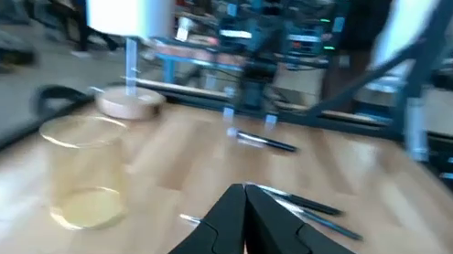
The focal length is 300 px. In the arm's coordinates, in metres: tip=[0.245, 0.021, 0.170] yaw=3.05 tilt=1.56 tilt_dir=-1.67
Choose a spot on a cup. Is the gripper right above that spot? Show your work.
Cup: at (87, 183)
Going straight down, the gripper lands: below the picture
Offset right in the picture ≈ -0.138 m
Offset up in the picture ≈ 0.179 m
Picture right, in the arm's axes = (cos(yaw), sin(yaw)) = (cos(3.05), sin(3.05)) = (-0.996, 0.091)
Picture up, in the arm's axes = (-sin(yaw), cos(yaw)) = (-0.091, -0.996)
Move = offset right × picture right + offset up × picture up = -0.138 × (-0.996, 0.091) + 0.179 × (-0.091, -0.996) = (0.121, -0.191) m
New position = tip + move = (0.245, 0.021) + (0.121, -0.191) = (0.366, -0.170) m
Distance to move = √(0.121² + (-0.191)²) = 0.226 m
Lined up (within 0.02 m)? 0.226 ≥ 0.02, so no
